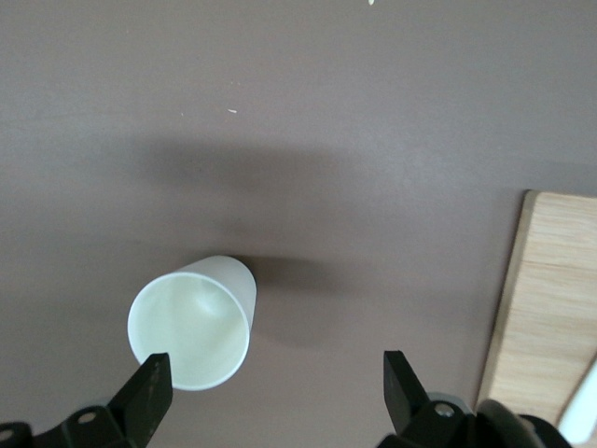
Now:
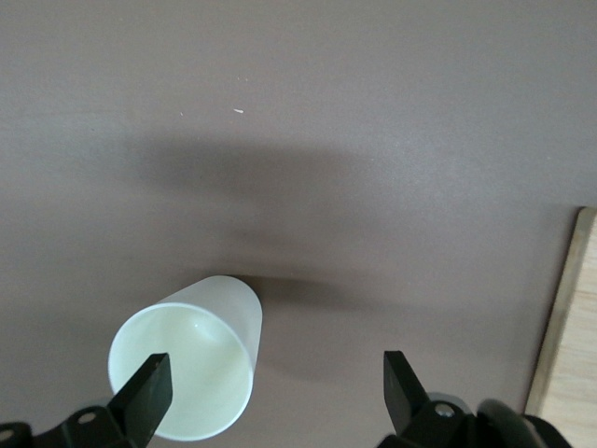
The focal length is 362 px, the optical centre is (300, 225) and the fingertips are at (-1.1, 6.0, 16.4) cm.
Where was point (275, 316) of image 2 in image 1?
[268, 290]
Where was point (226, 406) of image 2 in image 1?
[225, 363]
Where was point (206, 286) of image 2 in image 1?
[208, 263]
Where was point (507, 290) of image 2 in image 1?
[467, 263]
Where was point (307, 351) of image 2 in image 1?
[296, 320]
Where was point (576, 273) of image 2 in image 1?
[523, 246]
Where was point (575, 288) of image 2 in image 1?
[522, 259]
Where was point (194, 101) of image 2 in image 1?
[193, 102]
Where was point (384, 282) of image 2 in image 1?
[362, 259]
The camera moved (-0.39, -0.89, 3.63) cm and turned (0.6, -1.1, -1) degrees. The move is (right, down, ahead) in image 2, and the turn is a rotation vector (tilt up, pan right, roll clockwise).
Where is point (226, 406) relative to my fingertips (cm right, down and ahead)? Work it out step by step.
Same point in image 1: (225, 363)
Lens distortion: small
Without the rotation = (225, 363) rotated by (-0.6, 1.1, 1) degrees = (230, 366)
Shift in y = 366 - 406 = -40 px
Pixels from centre = 366 - 225 = 141 px
Depth = (focal length × move down - pixels from centre × move ahead) / shift = (362 × (-0.89) - 141 × 3.63) / (-40) = (-322.18 - 511.83) / (-40) = -834.01 / (-40) = 20.9 cm
Right of the camera = (x - centre x) × depth / focal length = (226 - 300) × 20.9 / 362 = -4.3 cm
Down from the camera = (y - centre y) × depth / focal length = (406 - 225) × 20.9 / 362 = 10.4 cm
Offset = (right, down, depth) - fingertips = (-4.3, 10.4, 20.9) - (-1.1, 6.0, 16.4) = (-3.2, 4.4, 4.5) cm
If I closed now, would that point be between the fingertips? no
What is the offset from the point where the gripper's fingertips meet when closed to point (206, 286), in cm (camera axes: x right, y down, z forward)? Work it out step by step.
Same point in image 1: (208, 263)
Lens distortion: small
Without the rotation = (208, 263) rotated by (-0.6, 1.1, 1) degrees = (215, 265)
Shift in y = 265 - 286 = -21 px
Pixels from centre = 265 - 225 = 40 px
Depth = (focal length × move down - pixels from centre × move ahead) / shift = (362 × (-0.89) - 40 × 3.63) / (-21) = (-322.18 - 145.2) / (-21) = -467.38 / (-21) = 22.3 cm
Right of the camera = (x - centre x) × depth / focal length = (206 - 300) × 22.3 / 362 = -5.8 cm
Down from the camera = (y - centre y) × depth / focal length = (286 - 225) × 22.3 / 362 = 3.8 cm
Offset = (right, down, depth) - fingertips = (-5.8, 3.8, 22.3) - (-1.1, 6.0, 16.4) = (-4.7, -2.2, 5.9) cm
If I closed now, would that point be between the fingertips? no
